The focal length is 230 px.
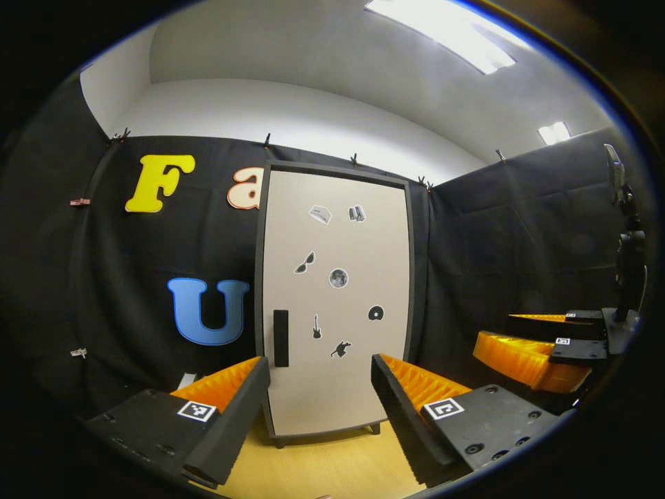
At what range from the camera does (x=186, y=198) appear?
2.451 ft

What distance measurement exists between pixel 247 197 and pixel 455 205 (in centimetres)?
117.0

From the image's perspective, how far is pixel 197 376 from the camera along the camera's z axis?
20.68 inches

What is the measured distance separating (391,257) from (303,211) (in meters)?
0.249

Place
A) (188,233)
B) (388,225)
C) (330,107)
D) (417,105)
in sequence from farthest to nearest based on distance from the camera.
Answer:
1. (417,105)
2. (330,107)
3. (188,233)
4. (388,225)

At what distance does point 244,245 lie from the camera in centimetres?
83.6

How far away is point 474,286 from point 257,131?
1501 mm

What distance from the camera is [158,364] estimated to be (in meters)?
0.567

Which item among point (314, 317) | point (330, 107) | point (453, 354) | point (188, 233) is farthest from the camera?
point (330, 107)

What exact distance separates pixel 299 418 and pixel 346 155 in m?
1.392

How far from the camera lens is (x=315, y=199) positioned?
0.506 metres

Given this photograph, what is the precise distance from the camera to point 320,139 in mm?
1182

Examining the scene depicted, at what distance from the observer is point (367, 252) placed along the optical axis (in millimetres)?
522

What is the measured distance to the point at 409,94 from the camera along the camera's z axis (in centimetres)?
146.4

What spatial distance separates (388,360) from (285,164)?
51.7 centimetres

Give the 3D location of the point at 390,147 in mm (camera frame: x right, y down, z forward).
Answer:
(437, -845, 1440)

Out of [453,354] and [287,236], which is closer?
[287,236]

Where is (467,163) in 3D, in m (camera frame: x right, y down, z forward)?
(1.484, -1.047, 1.917)

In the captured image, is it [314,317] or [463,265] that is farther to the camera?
[463,265]

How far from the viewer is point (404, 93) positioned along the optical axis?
1467 millimetres

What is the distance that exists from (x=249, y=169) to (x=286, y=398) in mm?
1001

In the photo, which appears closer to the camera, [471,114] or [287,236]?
[287,236]

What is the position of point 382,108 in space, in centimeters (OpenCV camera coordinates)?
(51.4, -154.6, 170.6)
